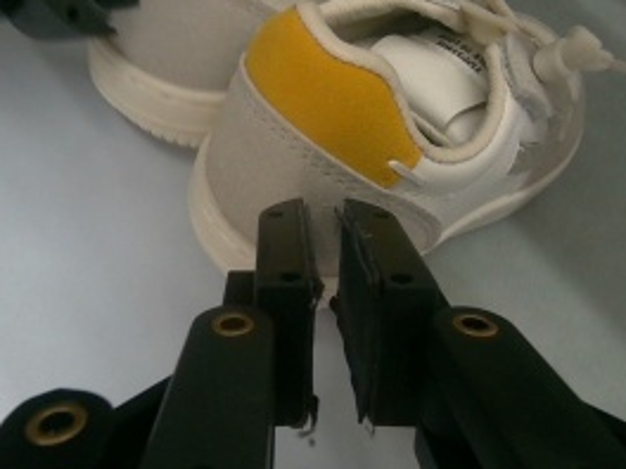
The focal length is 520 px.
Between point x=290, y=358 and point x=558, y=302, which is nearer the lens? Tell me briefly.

Point x=290, y=358 is closer.

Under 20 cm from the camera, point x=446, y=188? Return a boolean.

True

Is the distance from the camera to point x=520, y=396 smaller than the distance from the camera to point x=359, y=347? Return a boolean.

True

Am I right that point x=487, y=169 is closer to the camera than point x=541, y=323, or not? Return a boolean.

True

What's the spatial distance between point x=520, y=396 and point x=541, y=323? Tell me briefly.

I get 12.5 cm.

